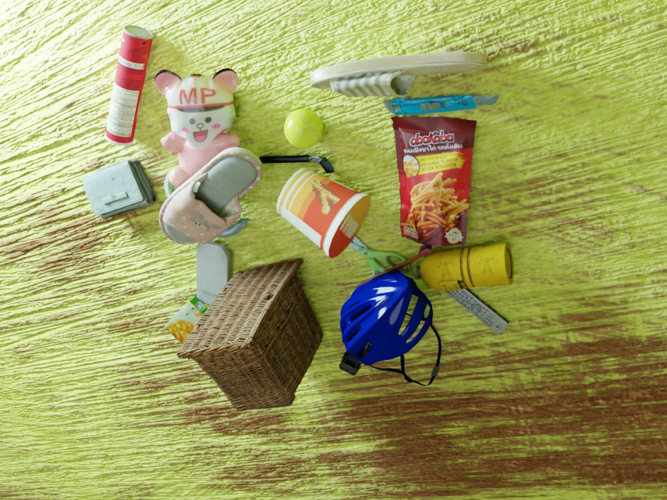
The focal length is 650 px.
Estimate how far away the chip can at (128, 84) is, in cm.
117.3
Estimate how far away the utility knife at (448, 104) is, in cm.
101.1
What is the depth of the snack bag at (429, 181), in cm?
106.0
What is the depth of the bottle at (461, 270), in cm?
108.9
